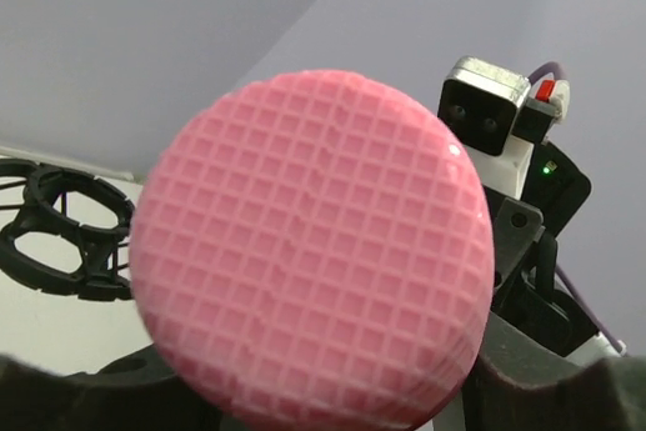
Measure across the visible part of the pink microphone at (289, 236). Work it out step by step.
True size ≈ 5.6 cm
Edges: (161, 155), (475, 355)
Size in pixels = √((475 − 161)² + (355 − 155)²) = 372 px
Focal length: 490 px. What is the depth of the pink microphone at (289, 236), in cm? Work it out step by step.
Depth = focal length × true size ÷ size in pixels = 490 × 5.6 ÷ 372 = 7.4 cm
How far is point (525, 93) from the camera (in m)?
0.243
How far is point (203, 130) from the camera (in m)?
0.076
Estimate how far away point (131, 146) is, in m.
0.893
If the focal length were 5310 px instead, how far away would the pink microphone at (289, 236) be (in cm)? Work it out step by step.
Depth = focal length × true size ÷ size in pixels = 5310 × 5.6 ÷ 372 = 79.9 cm
